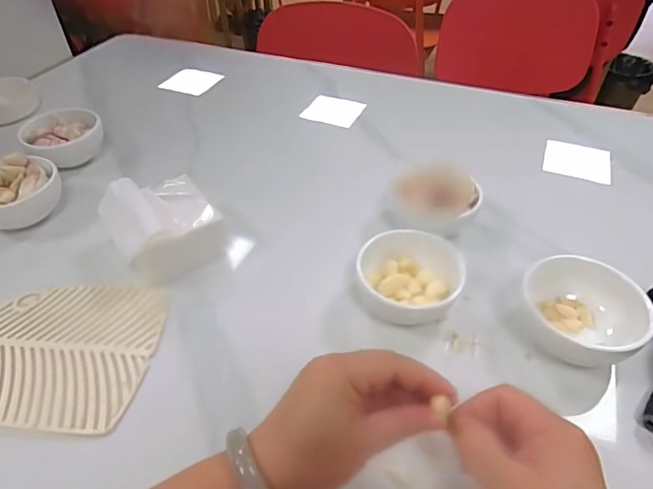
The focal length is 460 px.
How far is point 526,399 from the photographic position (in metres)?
0.26

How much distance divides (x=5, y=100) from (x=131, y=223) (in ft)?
1.57

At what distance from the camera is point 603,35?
115.4 cm

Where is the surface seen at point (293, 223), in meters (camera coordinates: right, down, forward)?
(-0.037, -0.025, 0.533)

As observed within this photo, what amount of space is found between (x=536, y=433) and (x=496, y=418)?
0.090 ft

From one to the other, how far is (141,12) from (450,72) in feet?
3.06

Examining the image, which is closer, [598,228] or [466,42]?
[598,228]

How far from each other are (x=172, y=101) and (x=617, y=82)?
1972 millimetres

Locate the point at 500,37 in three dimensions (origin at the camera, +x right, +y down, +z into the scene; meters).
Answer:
(0.439, -0.524, 1.176)

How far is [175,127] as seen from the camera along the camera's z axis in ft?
2.21

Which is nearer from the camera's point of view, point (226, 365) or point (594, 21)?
point (226, 365)

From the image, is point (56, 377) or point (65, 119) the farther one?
point (65, 119)

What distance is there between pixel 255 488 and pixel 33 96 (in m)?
0.74

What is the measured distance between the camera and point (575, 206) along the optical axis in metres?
0.59

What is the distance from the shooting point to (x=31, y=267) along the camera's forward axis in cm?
49.0

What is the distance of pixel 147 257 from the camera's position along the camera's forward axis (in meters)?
0.43

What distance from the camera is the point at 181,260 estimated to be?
447mm

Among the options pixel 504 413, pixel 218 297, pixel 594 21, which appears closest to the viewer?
pixel 504 413

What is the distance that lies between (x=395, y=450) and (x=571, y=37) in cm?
114.6

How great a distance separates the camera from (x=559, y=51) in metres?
1.14

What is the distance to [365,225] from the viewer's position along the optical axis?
1.714 feet

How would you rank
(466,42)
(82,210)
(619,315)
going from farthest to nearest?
(466,42) → (82,210) → (619,315)

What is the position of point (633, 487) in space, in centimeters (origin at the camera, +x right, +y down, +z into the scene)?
(21.1, 16.7, 31.8)
